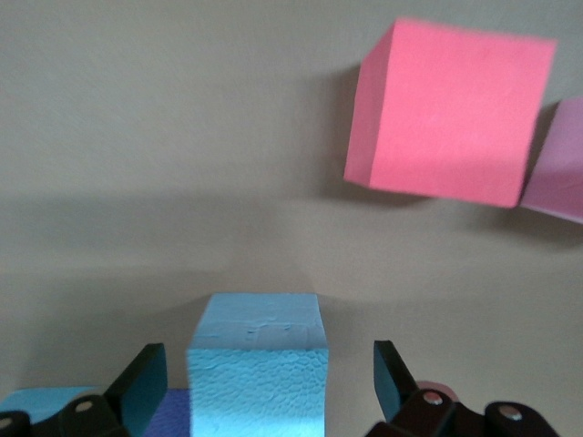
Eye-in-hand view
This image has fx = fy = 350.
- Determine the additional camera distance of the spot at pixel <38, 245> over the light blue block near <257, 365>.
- 2.0in
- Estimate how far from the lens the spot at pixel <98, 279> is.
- 7.9in
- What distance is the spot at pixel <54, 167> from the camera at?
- 7.4in
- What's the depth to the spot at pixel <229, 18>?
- 6.9in
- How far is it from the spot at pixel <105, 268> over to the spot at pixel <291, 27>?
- 6.5in
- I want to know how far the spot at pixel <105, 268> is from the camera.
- 7.8in
